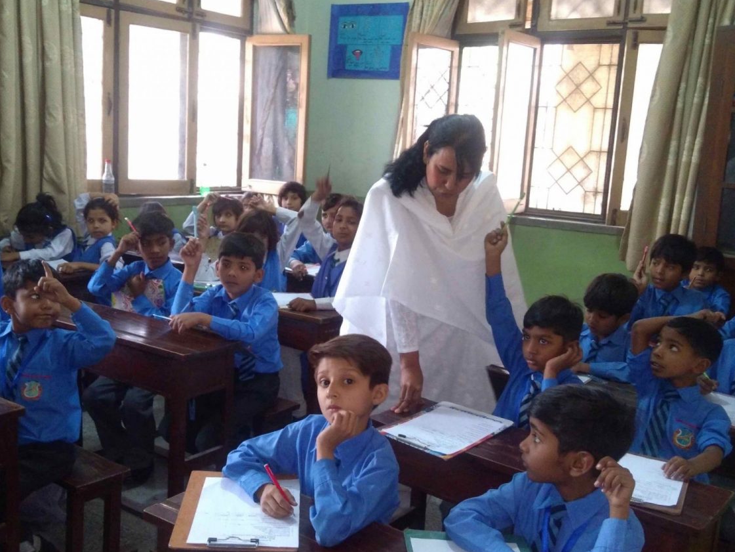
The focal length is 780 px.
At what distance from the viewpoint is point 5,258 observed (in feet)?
13.0

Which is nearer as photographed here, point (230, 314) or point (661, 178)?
point (230, 314)

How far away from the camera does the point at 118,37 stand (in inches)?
198

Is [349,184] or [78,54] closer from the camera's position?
[78,54]

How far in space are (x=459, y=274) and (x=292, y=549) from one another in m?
1.00

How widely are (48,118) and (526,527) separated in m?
4.04

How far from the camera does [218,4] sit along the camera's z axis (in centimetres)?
568

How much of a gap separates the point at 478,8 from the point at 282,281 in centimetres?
278

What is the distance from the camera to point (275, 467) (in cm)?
147

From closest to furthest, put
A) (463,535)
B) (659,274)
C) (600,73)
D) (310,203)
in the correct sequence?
(463,535), (659,274), (310,203), (600,73)

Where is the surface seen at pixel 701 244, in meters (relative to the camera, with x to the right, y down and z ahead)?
(1.70, -0.16, 3.99)

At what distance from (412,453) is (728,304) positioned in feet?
7.98

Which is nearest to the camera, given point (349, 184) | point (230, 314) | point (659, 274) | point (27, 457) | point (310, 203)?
point (27, 457)

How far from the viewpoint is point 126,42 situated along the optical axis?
16.7 ft

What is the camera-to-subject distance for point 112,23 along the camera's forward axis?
4977 mm

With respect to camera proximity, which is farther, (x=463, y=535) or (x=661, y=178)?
(x=661, y=178)

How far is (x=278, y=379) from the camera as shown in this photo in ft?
9.29

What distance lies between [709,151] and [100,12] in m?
3.70

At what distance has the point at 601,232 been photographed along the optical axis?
4.88m

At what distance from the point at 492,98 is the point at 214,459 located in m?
3.57

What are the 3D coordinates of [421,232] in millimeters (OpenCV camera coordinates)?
(140, -113, 2009)

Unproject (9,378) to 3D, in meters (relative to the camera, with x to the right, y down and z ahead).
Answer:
(-0.95, 0.27, 2.03)

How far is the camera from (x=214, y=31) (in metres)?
5.68
